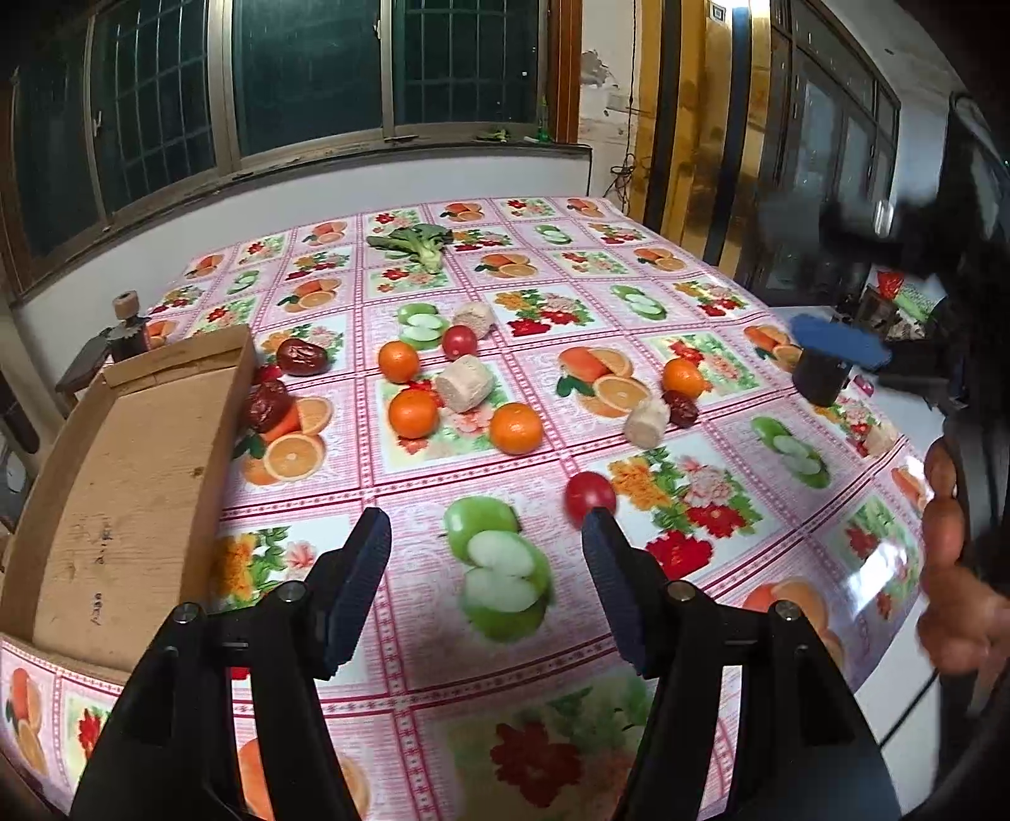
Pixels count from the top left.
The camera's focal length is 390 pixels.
Query: Which way must the broccoli near [422, 240] move to reach the red tomato-like fruit near [587, 491], left or right?
Result: right
Query: Measured from the broccoli near [422, 240], is the orange near [517, 429] up or down in the camera frame?
Result: down
Query: i need to know: does the red tomato-like fruit near [587, 491] go farther from the camera or closer to the camera when it's moved to the broccoli near [422, 240]?
Result: farther
